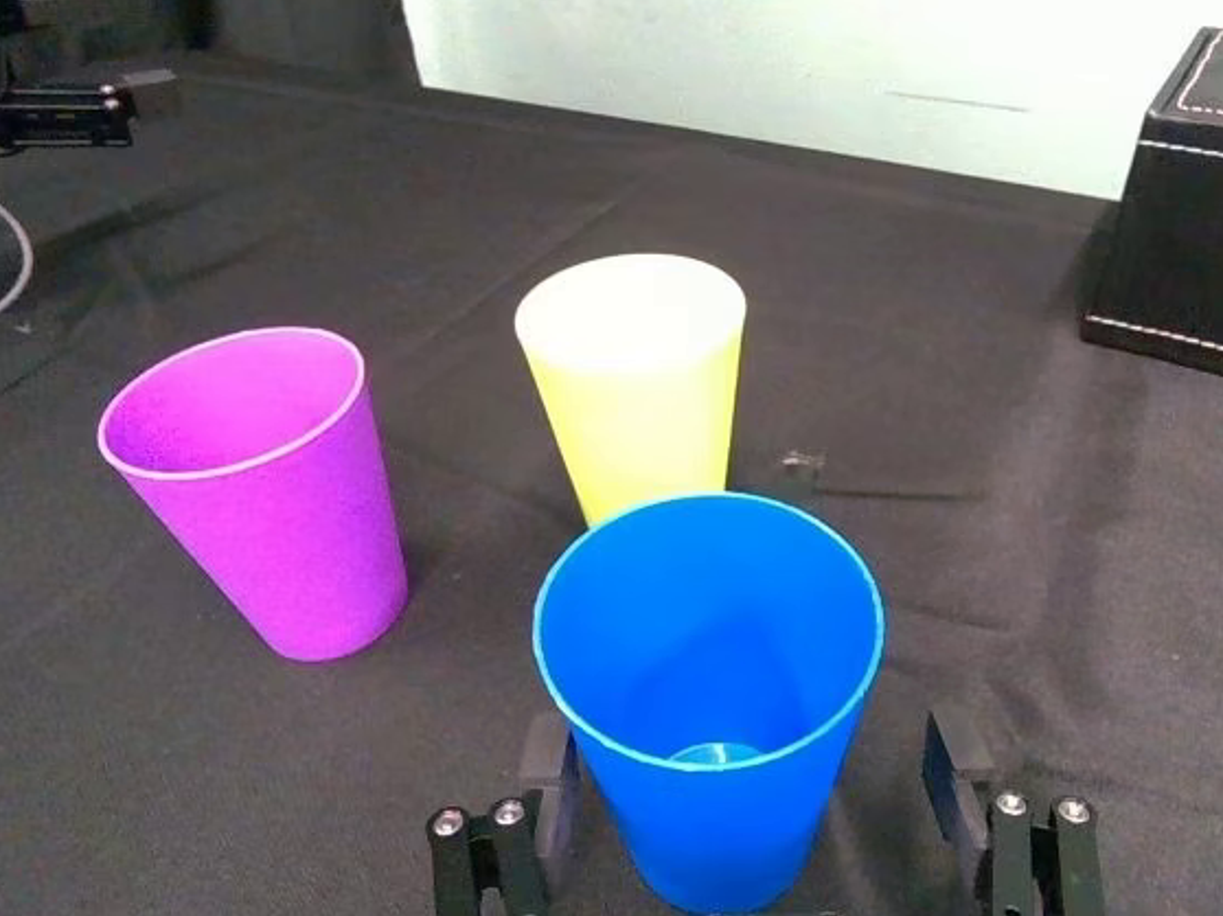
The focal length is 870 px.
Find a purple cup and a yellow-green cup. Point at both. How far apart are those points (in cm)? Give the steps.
Purple cup: pixel (242, 437), depth: about 25.0 cm
Yellow-green cup: pixel (632, 336), depth: about 25.9 cm
Offset across the image: about 11.7 cm
Depth offset = 25.9 - 25.0 = 0.9 cm
Straight-line distance = sqrt(offset across the image^2 + depth offset^2) = sqrt(11.7^2 + 0.9^2) = 11.7 cm
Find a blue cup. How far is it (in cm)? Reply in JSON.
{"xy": [711, 623], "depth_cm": 18.7}
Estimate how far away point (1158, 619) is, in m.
0.253
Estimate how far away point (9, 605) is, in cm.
27.7
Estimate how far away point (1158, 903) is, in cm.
19.3
